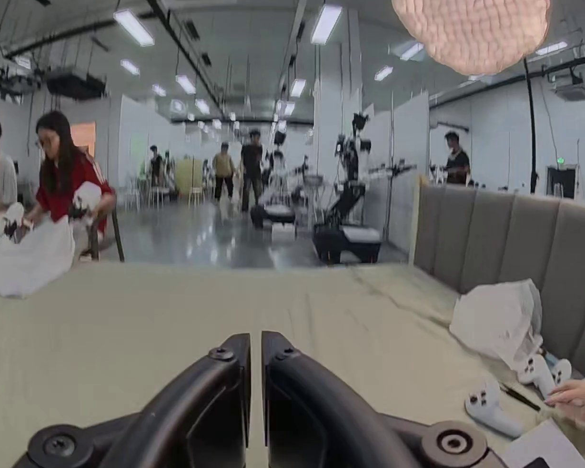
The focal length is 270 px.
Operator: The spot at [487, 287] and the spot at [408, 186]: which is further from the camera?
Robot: The spot at [408, 186] is deeper.
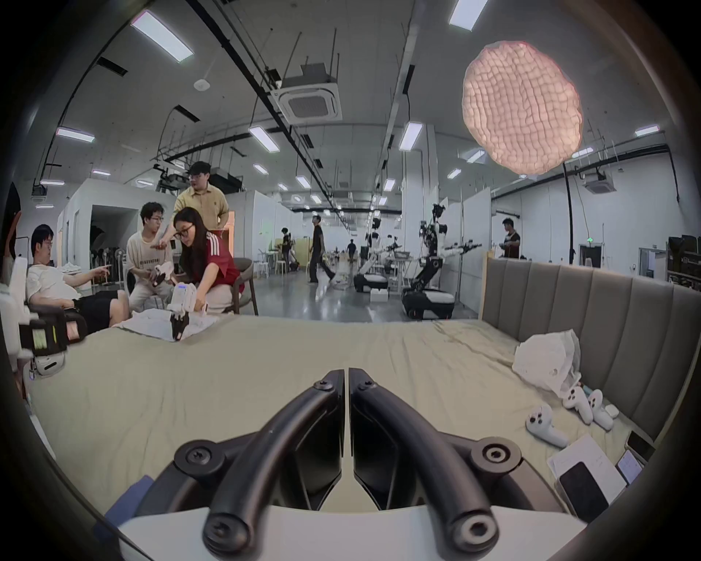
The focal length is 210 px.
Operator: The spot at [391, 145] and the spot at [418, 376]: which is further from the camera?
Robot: The spot at [391, 145] is deeper.
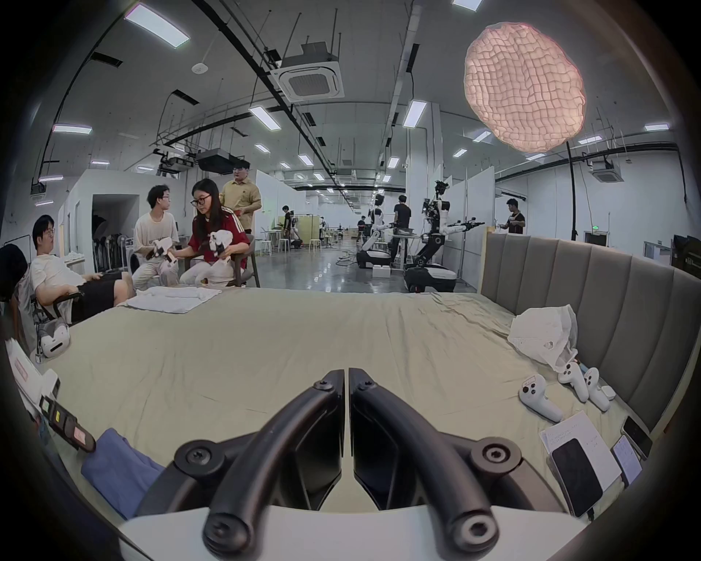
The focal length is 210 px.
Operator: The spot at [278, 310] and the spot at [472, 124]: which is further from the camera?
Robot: The spot at [472, 124] is deeper.
